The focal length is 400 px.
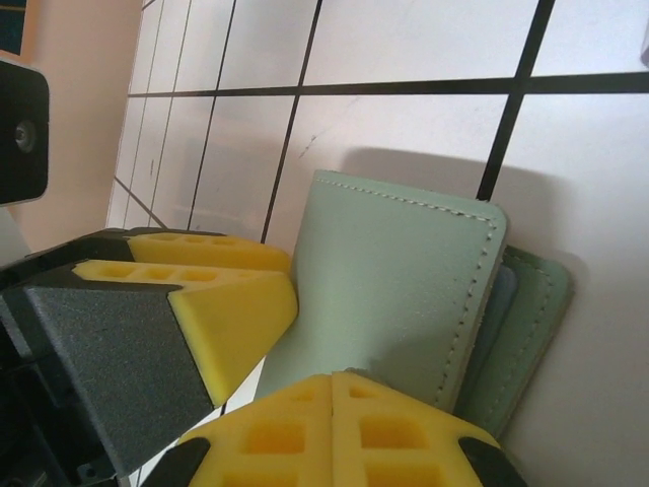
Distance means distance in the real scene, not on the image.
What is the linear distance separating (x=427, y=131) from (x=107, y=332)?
0.329ft

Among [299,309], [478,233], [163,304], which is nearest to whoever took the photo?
[478,233]

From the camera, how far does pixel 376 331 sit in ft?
0.321

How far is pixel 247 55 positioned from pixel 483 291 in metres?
0.191

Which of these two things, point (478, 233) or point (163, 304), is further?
point (163, 304)

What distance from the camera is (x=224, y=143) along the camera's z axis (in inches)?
9.00

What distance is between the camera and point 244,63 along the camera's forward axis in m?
0.218

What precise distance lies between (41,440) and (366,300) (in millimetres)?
99

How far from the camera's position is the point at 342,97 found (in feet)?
0.476

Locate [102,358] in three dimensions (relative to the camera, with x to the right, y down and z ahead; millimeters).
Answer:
(-57, 28, 102)

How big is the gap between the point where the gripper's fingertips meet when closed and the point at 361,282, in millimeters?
29

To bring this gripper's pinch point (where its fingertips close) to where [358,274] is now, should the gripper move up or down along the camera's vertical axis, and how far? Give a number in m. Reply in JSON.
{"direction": "up", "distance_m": 0.027}

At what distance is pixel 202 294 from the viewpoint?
10.5 centimetres

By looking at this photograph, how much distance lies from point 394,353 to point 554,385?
33mm

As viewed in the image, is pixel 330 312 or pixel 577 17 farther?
pixel 330 312

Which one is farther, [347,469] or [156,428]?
[156,428]

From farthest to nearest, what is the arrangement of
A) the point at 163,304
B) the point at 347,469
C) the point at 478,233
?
1. the point at 163,304
2. the point at 478,233
3. the point at 347,469

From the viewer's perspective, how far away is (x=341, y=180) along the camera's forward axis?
116mm

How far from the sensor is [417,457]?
0.058 m

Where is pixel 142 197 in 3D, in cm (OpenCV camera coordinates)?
(-16.9, -4.7, 37.1)

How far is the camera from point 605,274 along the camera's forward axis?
7.5cm

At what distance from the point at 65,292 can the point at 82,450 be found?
0.055 m

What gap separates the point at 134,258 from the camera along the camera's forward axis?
0.148m

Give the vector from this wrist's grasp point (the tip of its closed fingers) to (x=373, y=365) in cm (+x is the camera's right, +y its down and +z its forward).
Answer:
(1.0, -0.6, 0.4)

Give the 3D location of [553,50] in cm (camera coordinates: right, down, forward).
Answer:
(5.0, -4.3, 8.7)

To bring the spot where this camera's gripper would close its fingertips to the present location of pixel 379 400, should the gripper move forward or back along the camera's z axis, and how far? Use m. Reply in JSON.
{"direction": "back", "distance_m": 0.017}

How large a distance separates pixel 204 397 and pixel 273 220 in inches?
3.41
